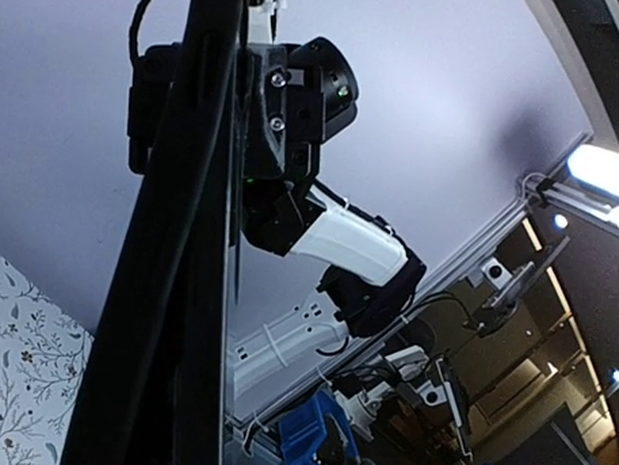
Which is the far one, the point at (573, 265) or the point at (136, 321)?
the point at (573, 265)
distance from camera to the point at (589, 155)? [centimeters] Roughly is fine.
approximately 61 cm
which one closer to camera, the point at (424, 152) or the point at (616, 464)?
the point at (424, 152)
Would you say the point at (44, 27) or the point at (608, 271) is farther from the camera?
the point at (608, 271)
